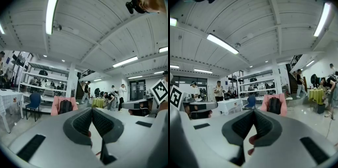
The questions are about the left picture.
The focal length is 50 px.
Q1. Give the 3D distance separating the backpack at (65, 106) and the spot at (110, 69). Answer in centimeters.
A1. 352 centimeters

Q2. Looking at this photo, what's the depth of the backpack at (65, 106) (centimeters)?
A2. 112 centimeters

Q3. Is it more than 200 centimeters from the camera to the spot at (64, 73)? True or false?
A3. True

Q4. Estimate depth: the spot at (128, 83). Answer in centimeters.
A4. 432 centimeters

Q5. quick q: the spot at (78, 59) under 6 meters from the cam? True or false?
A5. True

